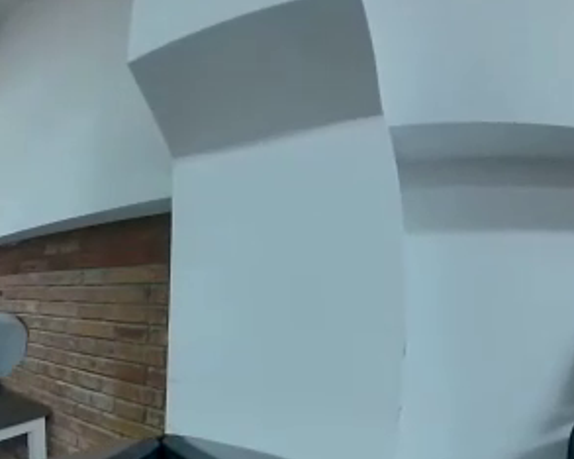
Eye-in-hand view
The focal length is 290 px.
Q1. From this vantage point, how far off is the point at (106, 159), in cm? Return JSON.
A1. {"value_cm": 72.4}

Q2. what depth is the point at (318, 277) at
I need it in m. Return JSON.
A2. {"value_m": 0.491}

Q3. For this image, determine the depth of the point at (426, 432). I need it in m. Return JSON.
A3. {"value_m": 0.559}

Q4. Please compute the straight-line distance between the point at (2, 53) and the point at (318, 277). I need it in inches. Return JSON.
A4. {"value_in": 83.5}

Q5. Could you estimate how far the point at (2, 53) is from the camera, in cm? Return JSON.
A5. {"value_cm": 113.9}

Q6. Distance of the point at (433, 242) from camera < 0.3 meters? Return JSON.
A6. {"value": false}

